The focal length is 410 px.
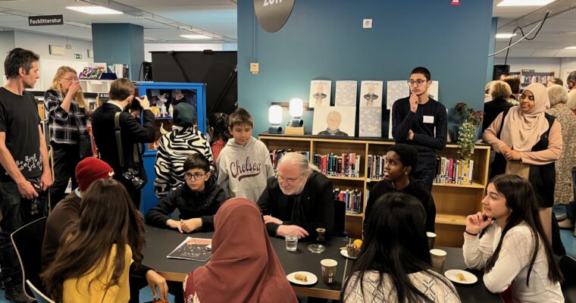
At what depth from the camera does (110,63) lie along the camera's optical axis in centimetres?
903

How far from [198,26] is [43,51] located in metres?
5.76

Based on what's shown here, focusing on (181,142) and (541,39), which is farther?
(541,39)

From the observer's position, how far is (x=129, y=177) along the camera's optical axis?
331 cm

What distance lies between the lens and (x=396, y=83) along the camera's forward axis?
14.8 feet

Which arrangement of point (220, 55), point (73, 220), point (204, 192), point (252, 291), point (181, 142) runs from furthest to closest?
point (220, 55) > point (181, 142) > point (204, 192) > point (73, 220) > point (252, 291)

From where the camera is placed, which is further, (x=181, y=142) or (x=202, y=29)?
(x=202, y=29)

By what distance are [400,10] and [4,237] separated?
166 inches

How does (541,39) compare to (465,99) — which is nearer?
(465,99)

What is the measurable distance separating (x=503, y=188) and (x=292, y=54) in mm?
3225

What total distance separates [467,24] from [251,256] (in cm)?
393

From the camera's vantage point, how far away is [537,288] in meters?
1.86

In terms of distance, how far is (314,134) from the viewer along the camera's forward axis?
4625 mm

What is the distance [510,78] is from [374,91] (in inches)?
83.2

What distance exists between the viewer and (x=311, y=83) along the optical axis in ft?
15.5

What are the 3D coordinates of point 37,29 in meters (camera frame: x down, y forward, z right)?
(-3.15, 10.57, -6.49)

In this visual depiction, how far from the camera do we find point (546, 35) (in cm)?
923

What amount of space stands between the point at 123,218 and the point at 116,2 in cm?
571

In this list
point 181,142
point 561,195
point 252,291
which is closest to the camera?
point 252,291

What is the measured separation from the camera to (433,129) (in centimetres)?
368

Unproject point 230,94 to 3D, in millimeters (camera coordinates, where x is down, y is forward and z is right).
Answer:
(-973, 6945, -986)

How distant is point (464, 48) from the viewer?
14.4 ft

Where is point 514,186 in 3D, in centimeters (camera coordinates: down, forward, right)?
(17, 200, 111)
